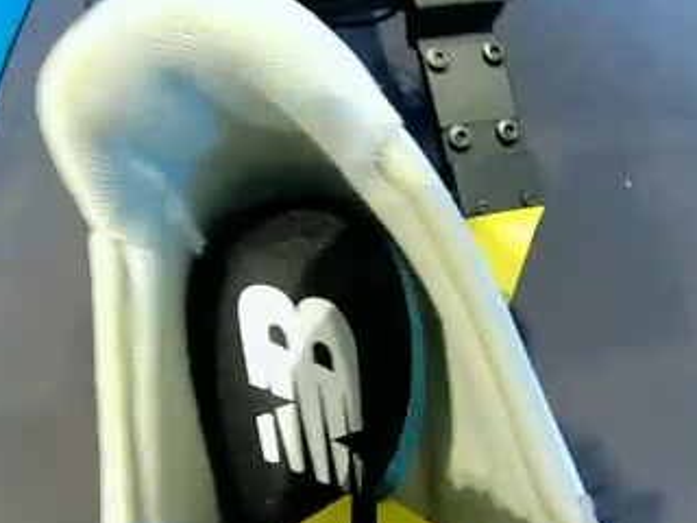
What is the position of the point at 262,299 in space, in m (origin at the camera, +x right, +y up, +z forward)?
(-0.020, -0.009, 0.105)

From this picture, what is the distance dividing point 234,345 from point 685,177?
182 mm

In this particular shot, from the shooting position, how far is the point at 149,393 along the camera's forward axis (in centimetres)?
7.6

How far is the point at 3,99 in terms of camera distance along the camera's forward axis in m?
0.241

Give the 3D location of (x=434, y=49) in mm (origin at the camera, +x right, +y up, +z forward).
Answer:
(20, 52, 103)

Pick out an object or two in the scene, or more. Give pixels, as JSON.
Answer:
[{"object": "black insole", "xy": [308, 365]}]

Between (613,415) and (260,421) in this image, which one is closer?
(260,421)

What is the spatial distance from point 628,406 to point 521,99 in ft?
0.414

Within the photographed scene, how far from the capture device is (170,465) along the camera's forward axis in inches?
3.10

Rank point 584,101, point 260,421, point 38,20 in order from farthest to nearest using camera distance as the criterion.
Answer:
1. point 38,20
2. point 584,101
3. point 260,421

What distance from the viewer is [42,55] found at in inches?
9.66

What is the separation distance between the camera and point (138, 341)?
0.077m

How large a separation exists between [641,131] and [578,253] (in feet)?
0.225

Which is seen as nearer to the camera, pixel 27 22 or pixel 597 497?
pixel 597 497

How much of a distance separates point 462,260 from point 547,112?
13.7 cm

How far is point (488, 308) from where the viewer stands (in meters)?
0.066

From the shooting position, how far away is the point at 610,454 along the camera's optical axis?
128 mm

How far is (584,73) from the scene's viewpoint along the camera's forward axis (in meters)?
0.174
